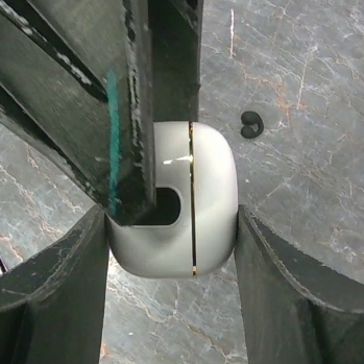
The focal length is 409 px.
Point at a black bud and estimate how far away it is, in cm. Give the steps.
Location: (249, 126)
Edges: (252, 111), (252, 138)
Apparent size = 138 - 111 = 27 px
Real size: about 2.6 cm
Depth = focal length * real size / apparent size = 409 * 2.6 / 27 = 39.4 cm
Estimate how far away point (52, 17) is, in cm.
9.8
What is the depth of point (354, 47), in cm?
42.9
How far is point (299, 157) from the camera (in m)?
0.378
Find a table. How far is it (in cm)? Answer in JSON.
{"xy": [349, 33], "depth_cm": 43.6}
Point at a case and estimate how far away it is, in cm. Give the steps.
Location: (202, 211)
Edges: (172, 121), (172, 277)
Apparent size = 277 - 121 = 156 px
Real size: about 5.2 cm
Depth = focal length * real size / apparent size = 409 * 5.2 / 156 = 13.6 cm
